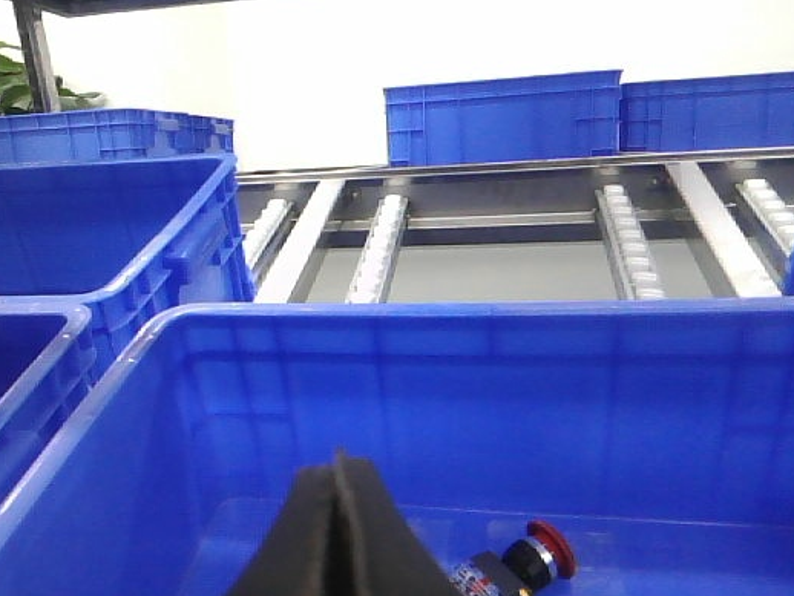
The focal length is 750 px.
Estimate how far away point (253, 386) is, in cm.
50.5
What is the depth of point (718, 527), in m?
0.487
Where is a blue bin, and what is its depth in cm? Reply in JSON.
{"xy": [650, 426], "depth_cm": 46.1}
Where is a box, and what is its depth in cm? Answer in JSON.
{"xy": [541, 117], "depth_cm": 143.1}
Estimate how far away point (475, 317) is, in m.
0.445
